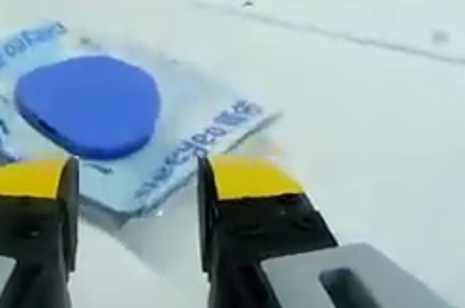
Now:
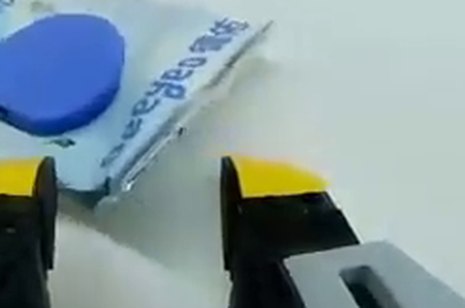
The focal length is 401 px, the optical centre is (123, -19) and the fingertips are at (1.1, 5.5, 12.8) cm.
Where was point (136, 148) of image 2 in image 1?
[165, 189]
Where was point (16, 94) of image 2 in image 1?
[61, 117]
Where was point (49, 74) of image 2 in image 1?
[93, 107]
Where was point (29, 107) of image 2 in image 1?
[72, 132]
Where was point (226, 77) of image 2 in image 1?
[239, 148]
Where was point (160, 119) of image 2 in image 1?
[188, 171]
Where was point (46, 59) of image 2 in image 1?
[91, 93]
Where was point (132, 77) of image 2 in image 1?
[167, 133]
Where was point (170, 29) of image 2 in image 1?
[200, 98]
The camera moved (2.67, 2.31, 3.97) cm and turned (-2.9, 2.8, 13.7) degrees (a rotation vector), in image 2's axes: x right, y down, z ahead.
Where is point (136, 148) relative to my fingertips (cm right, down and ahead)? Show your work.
Same point in image 1: (165, 189)
Lens distortion: too large to triangulate
Estimated depth ≈ 12.7 cm
Right of the camera ≈ 0.4 cm
Down from the camera ≈ 5.7 cm
Offset = (right, down, depth) - fingertips = (0.4, 5.7, 12.7) - (1.1, 5.5, 12.8) = (-0.7, 0.2, -0.1) cm
Would the fingertips close on that exact spot? yes
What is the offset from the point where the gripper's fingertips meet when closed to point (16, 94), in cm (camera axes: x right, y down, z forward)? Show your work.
Same point in image 1: (61, 117)
Lens distortion: too large to triangulate
Estimated depth ≈ 17.4 cm
Right of the camera ≈ -4.9 cm
Down from the camera ≈ 5.2 cm
Offset = (right, down, depth) - fingertips = (-4.9, 5.2, 17.4) - (1.1, 5.5, 12.8) = (-6.0, -0.3, 4.6) cm
Would the fingertips close on that exact spot? no
